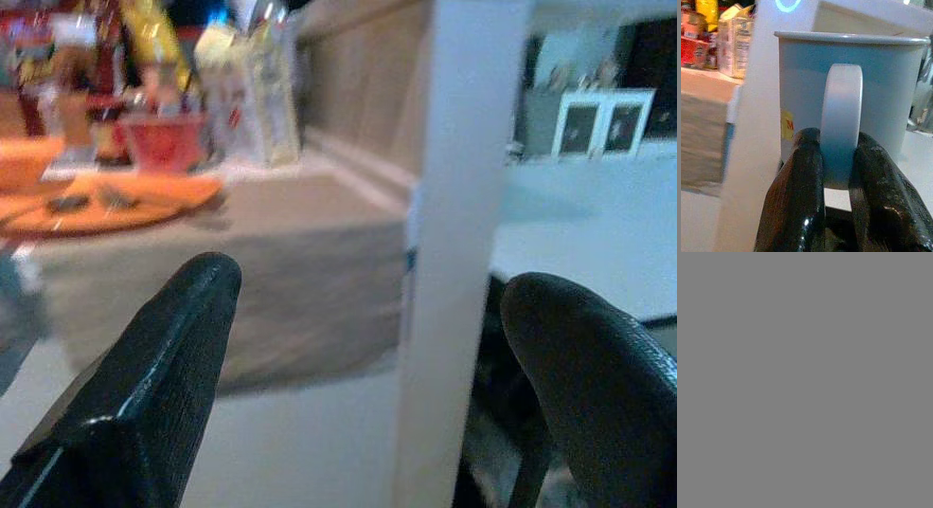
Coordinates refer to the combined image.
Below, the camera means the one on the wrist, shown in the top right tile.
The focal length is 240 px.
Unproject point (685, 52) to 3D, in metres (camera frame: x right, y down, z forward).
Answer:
(-0.332, -0.202, 0.663)

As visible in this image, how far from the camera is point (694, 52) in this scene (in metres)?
0.672

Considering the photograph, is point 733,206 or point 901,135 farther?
point 733,206

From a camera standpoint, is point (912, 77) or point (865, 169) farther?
point (912, 77)

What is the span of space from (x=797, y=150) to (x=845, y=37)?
50mm

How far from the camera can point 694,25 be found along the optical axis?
692 millimetres

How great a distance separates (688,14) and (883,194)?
78.7 centimetres

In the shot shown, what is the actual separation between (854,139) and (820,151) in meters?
0.012

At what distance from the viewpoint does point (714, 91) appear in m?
0.466

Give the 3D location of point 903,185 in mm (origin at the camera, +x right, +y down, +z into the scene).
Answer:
(27, 16, 65)

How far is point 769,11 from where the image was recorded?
364mm

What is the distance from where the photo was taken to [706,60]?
0.729m

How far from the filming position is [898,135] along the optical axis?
13.1cm

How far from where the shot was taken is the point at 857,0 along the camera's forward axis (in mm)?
362

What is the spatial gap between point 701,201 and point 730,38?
1.477 ft

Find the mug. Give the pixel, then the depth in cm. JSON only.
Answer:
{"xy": [803, 83], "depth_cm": 11.5}

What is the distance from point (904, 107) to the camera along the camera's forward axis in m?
0.124

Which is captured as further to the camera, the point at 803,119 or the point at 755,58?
the point at 755,58
